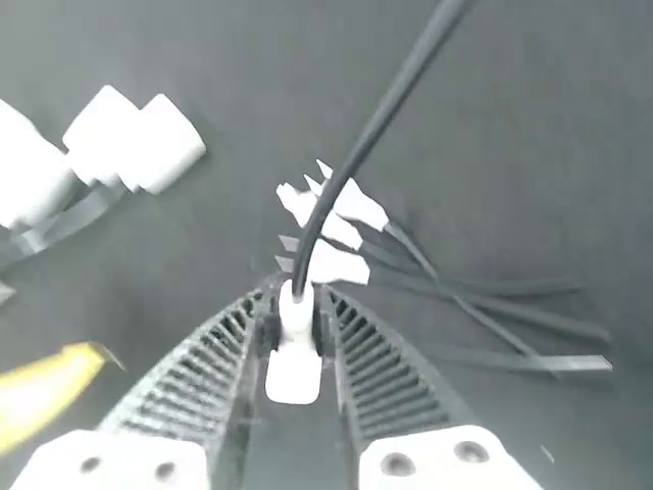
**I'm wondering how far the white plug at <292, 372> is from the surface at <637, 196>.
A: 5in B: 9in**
B

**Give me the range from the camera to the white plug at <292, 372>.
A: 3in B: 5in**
B

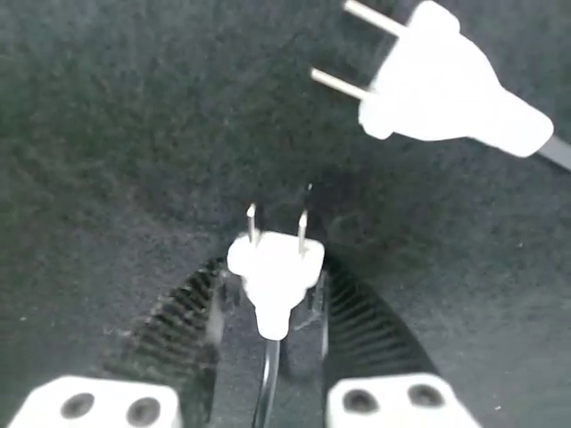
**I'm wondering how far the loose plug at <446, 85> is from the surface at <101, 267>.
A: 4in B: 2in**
A

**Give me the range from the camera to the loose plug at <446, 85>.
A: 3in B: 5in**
A

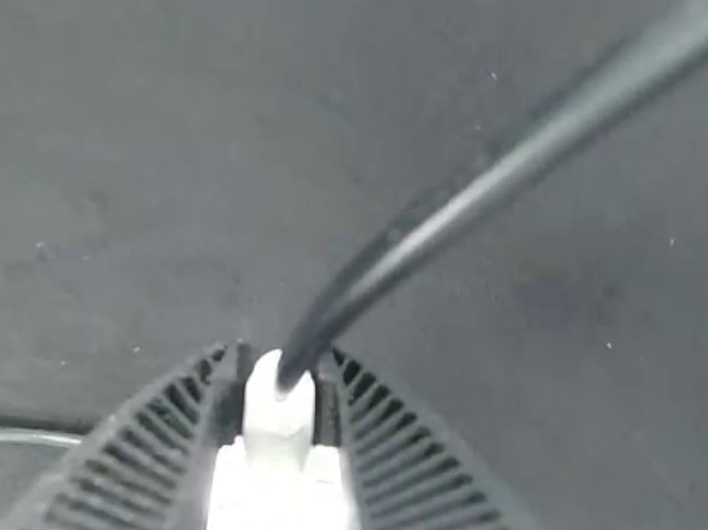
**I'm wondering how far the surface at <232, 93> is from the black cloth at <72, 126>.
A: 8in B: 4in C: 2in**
C

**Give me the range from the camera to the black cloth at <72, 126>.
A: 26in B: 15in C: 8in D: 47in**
C

